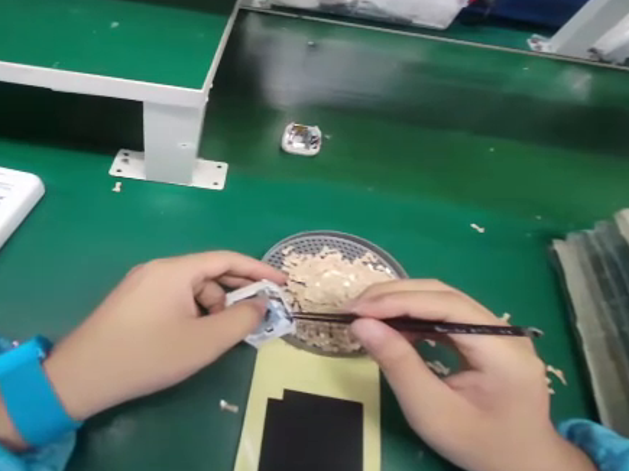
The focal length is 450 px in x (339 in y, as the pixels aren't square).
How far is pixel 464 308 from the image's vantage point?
244 millimetres

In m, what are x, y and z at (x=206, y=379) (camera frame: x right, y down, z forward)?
(-0.070, 0.117, 0.302)

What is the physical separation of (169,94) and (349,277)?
218 millimetres

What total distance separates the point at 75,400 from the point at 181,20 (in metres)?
0.309

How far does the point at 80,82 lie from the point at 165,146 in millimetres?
90

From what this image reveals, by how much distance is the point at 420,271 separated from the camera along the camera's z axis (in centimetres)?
41.0

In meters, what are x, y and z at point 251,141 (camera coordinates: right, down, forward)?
(-0.063, -0.126, 0.434)

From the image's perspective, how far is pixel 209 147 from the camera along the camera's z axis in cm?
41.7

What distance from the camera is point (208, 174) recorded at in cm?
38.9

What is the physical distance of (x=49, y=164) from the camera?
365 mm

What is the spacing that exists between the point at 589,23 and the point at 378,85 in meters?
0.291

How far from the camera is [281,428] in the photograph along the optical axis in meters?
0.301

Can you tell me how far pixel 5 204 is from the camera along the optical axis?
0.296 meters

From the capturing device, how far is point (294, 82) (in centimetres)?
65.0

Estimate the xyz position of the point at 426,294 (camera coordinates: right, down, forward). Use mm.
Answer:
(54, 37, 251)

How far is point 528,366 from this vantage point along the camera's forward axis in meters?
0.243
